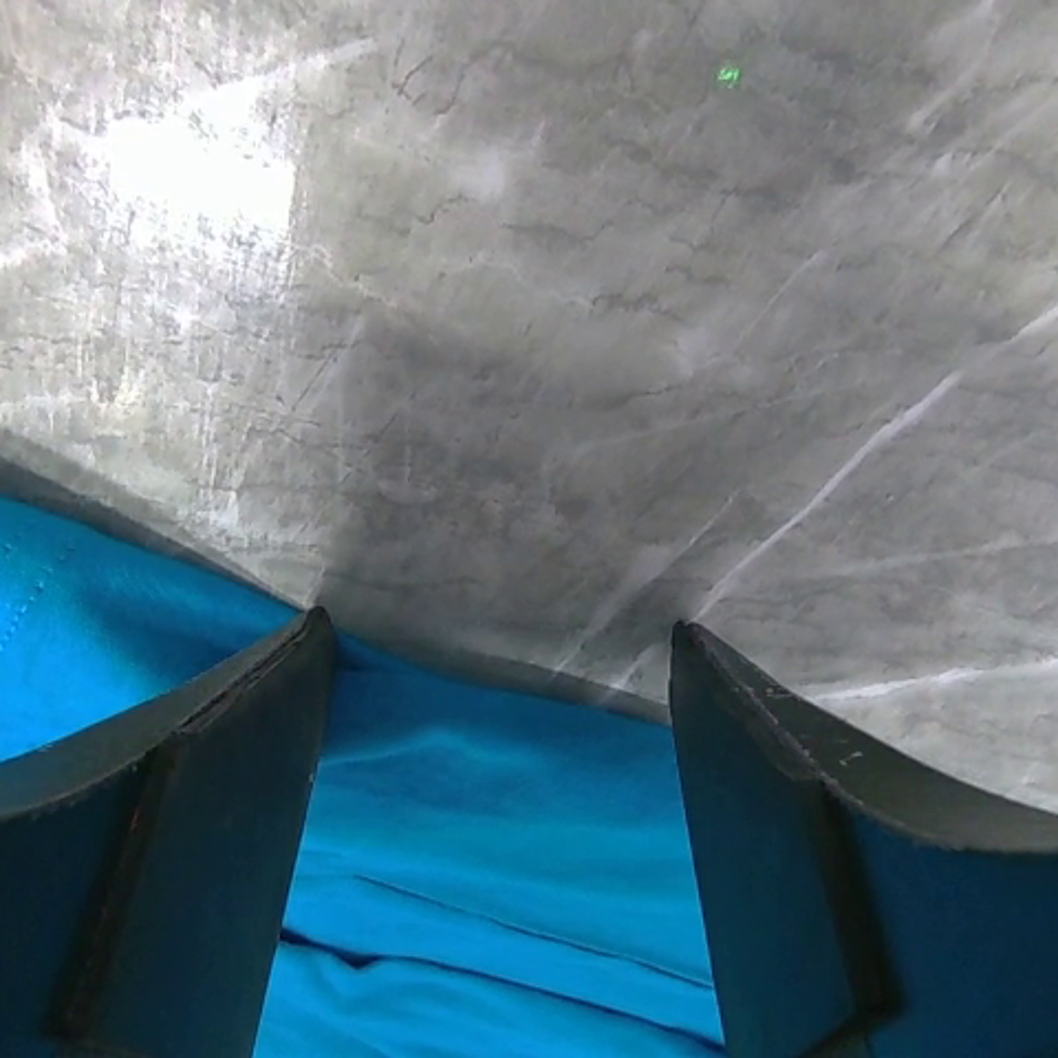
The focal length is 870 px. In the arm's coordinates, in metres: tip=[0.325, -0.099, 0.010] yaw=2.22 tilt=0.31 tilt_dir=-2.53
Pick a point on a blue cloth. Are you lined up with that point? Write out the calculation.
Blue cloth: at (494, 849)
Going straight down, the gripper lands at: (498, 628)
Gap right in the picture ≈ -0.001 m
Gap up in the picture ≈ -0.058 m
Picture right, in the arm's axes = (cos(yaw), sin(yaw)) = (cos(2.22), sin(2.22)) = (-0.605, 0.797)
Picture up, in the arm's axes = (-sin(yaw), cos(yaw)) = (-0.797, -0.605)
Move = gap right × picture right + gap up × picture up = -0.001 × (-0.605, 0.797) + (-0.058) × (-0.797, -0.605) = (0.047, 0.034) m
Goal = tip + move = (0.325, -0.099) + (0.047, 0.034) = (0.372, -0.065) m
Length of the move = √(0.047² + 0.034²) = 0.058 m
Lined up (within 0.02 m)? 0.058 ≥ 0.02, so no
